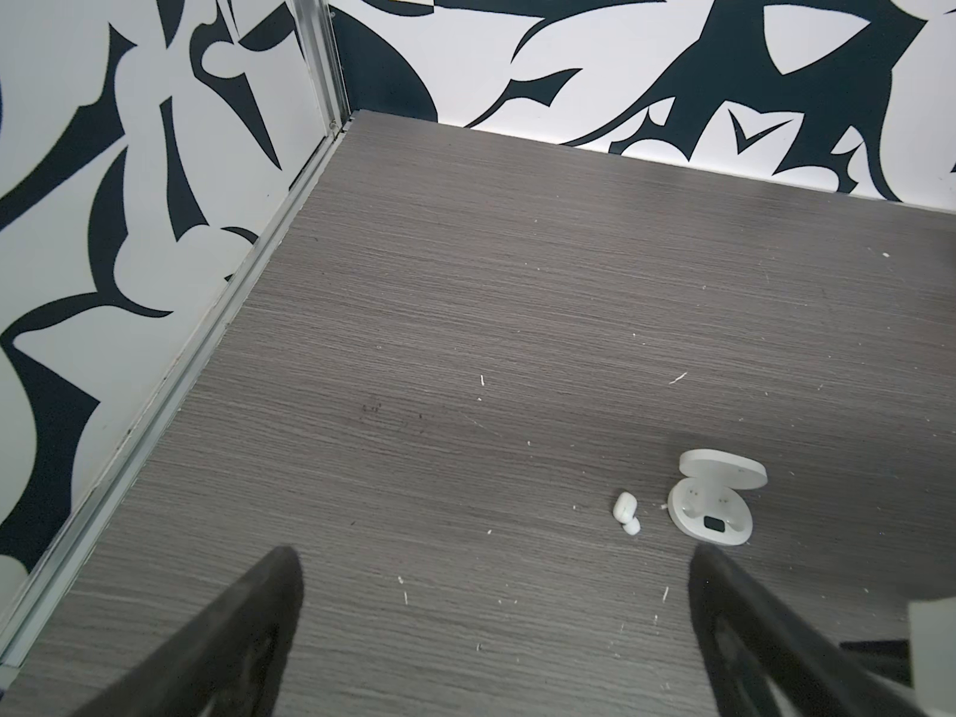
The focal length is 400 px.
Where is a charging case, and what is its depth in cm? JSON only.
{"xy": [708, 509], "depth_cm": 30.4}
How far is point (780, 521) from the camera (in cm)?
32.1
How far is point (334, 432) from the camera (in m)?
0.33
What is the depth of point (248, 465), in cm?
31.6
